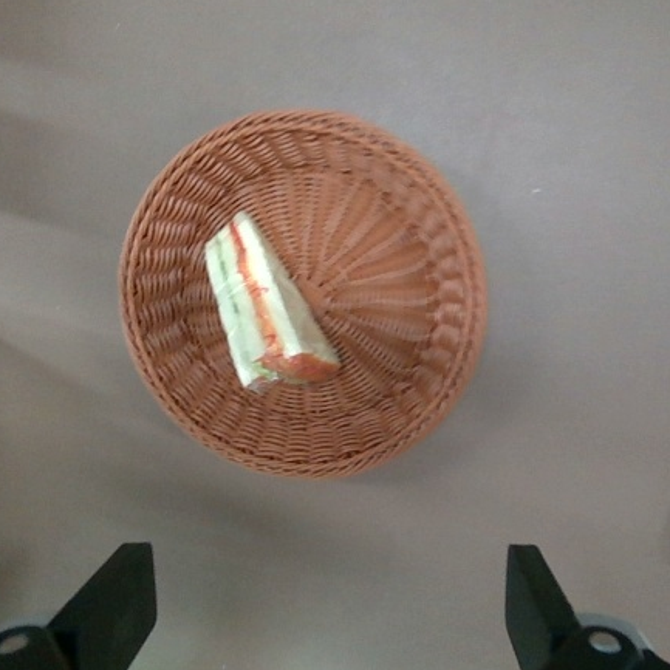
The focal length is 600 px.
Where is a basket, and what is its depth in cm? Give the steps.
Location: (392, 291)
Edges: (119, 294), (485, 294)
Apparent size = 485 - 119 = 366 px
Actual size ≈ 29.0 cm
Depth = focal length * actual size / apparent size = 600 * 29.0 / 366 = 47.5 cm
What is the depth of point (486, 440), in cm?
55.1
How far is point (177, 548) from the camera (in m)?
0.594
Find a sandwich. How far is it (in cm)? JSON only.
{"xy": [265, 307], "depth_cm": 43.1}
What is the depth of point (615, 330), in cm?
52.1
